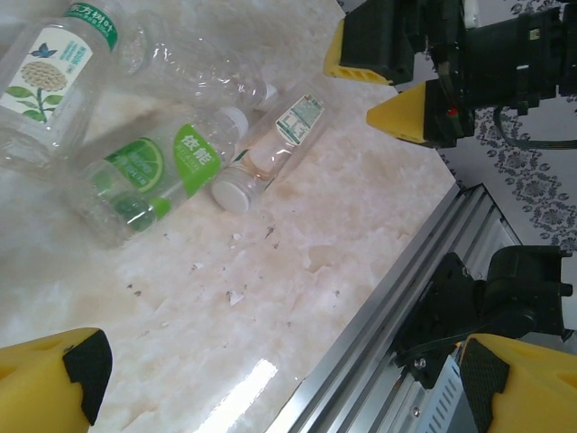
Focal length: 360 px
Moving from the aluminium rail at (388, 316) to the white printed label at (298, 119), does the horizontal pixel coordinate increase?
(A) yes
(B) no
=> B
Is the gripper's left side, from the camera's view, the side facing the aluminium rail at (388, 316)?
(A) yes
(B) no
=> B
